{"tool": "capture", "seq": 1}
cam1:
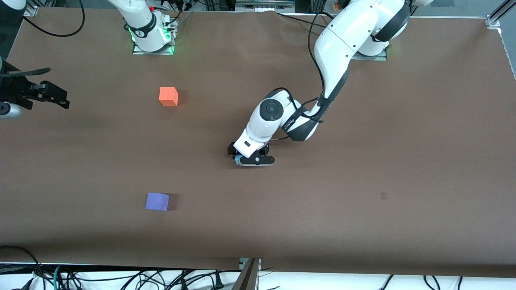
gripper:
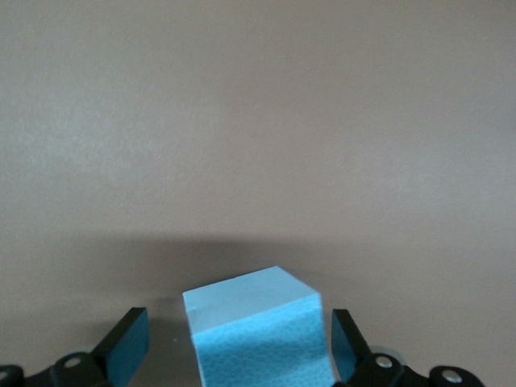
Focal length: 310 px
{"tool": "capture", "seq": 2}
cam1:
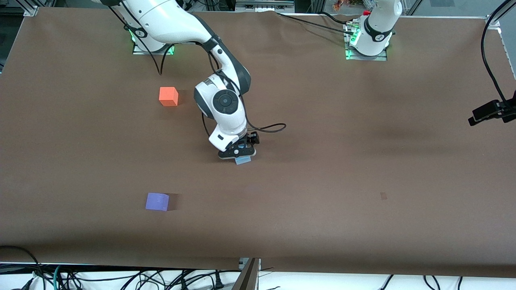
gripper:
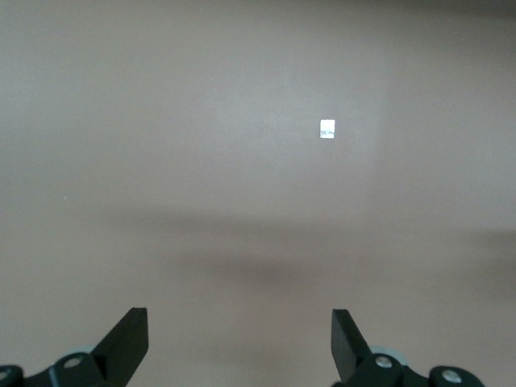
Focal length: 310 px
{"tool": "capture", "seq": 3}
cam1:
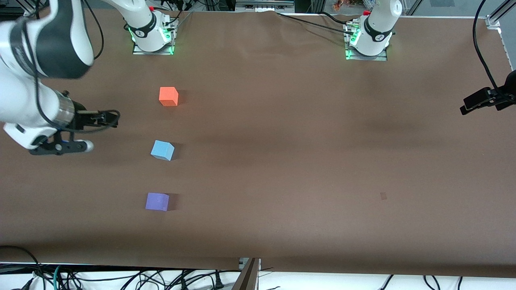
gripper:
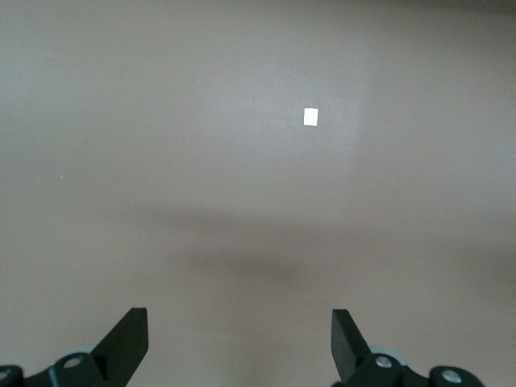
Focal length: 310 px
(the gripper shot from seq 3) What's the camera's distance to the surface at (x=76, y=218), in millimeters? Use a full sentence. The range from the camera to the surface at (x=76, y=218) is 588 mm.
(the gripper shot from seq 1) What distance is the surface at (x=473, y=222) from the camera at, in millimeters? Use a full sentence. The camera depth at the surface at (x=473, y=222) is 233 mm.
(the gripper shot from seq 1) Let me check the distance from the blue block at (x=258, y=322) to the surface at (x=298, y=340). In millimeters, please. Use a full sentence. The 3D distance between the blue block at (x=258, y=322) and the surface at (x=298, y=340) comes to 21 mm.
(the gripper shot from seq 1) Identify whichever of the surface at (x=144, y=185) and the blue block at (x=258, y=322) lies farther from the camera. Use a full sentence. Between the surface at (x=144, y=185) and the blue block at (x=258, y=322), the one lying at greater depth is the surface at (x=144, y=185).
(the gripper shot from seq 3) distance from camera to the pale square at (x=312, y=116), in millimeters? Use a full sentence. In camera coordinates, the pale square at (x=312, y=116) has a depth of 554 mm.
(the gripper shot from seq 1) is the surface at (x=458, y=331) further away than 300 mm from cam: No.
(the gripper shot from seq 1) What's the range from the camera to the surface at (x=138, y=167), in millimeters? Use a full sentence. The distance between the lens and the surface at (x=138, y=167) is 161 mm.
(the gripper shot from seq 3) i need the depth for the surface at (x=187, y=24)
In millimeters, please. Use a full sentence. The distance between the lens and the surface at (x=187, y=24) is 533 mm.
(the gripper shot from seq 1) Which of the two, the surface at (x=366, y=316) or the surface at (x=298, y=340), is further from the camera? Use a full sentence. Of the pair the surface at (x=366, y=316) and the surface at (x=298, y=340), the one farther out is the surface at (x=366, y=316).
